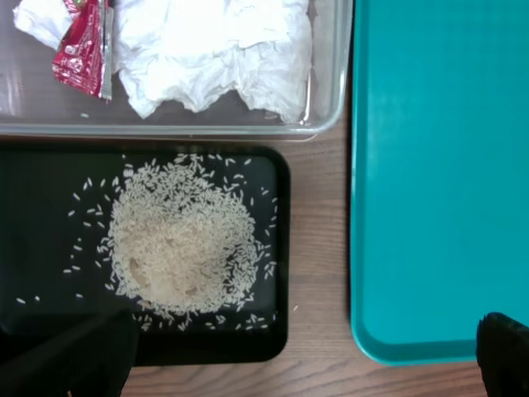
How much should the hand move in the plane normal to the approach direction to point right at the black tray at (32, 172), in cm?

Left by 23.7 cm and down by 4.0 cm.

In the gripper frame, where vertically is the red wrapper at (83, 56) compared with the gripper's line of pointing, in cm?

Up by 5.3 cm.

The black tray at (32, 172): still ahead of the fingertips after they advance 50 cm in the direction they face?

No.

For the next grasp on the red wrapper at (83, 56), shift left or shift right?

Left.

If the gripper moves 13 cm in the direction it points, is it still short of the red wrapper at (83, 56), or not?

Yes.

